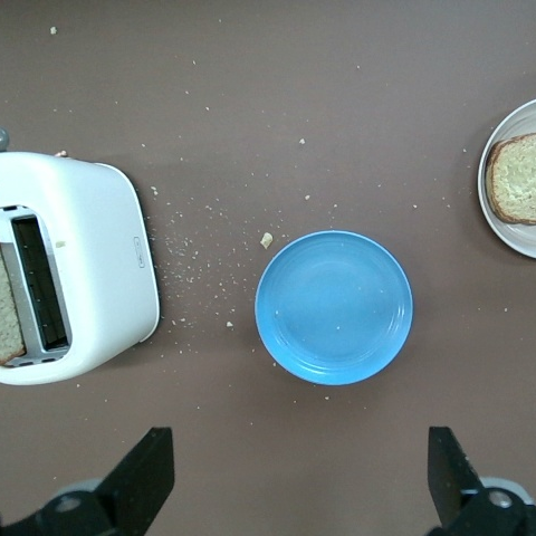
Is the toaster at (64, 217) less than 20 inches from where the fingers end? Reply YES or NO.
YES
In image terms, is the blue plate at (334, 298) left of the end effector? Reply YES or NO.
NO
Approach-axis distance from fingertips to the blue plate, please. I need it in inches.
15.6 inches
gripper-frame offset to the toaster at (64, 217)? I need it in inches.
left: 9.3 inches, then up: 3.7 inches, then forward: 9.4 inches
